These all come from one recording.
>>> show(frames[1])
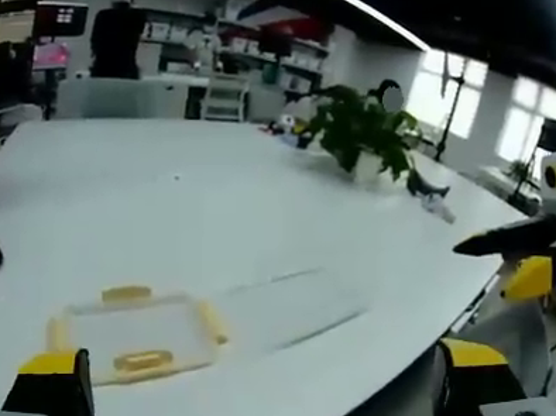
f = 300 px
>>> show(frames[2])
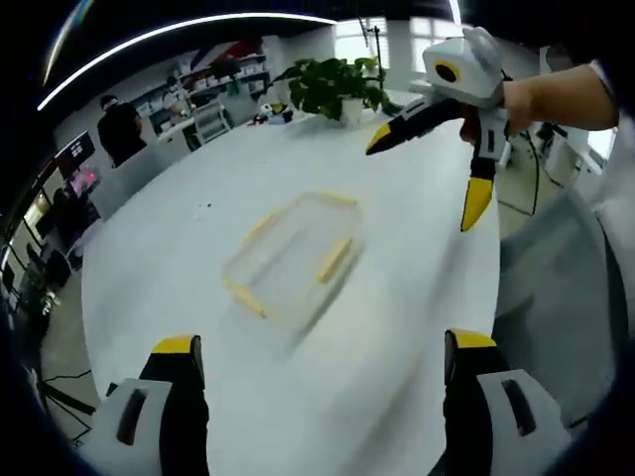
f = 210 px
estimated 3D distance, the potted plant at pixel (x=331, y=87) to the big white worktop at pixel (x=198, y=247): 616 mm
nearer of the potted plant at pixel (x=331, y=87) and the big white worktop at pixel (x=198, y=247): The big white worktop
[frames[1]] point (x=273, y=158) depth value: 982 mm
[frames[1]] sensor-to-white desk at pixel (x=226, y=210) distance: 597 mm
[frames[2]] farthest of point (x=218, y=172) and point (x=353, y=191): Point (x=218, y=172)
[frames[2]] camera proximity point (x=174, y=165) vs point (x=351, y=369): Point (x=351, y=369)
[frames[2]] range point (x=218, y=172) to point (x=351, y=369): 635 mm
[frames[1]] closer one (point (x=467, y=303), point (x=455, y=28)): Point (x=467, y=303)
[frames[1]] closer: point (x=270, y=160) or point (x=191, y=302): Point (x=191, y=302)
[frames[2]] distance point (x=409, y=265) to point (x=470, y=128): 203 mm
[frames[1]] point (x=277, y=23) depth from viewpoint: 4799 mm
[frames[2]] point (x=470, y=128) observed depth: 175 mm
